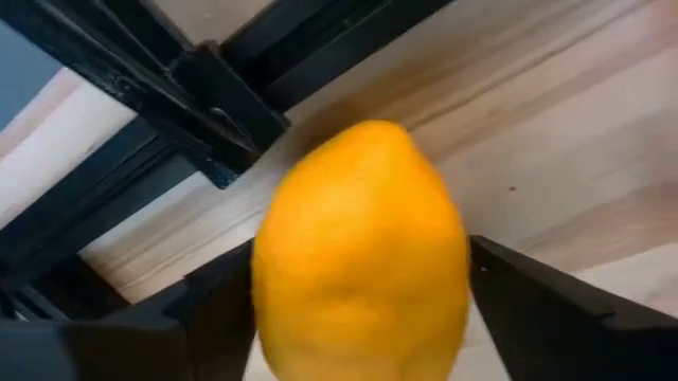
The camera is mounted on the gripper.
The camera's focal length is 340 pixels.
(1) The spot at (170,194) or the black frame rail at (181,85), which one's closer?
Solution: The black frame rail at (181,85)
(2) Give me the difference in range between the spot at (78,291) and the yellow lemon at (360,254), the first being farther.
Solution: About 6.9 centimeters
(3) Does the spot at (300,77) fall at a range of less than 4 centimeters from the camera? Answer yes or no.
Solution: No
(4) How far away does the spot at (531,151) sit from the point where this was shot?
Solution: About 9.0 centimeters
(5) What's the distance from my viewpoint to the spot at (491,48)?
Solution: About 8.0 centimeters
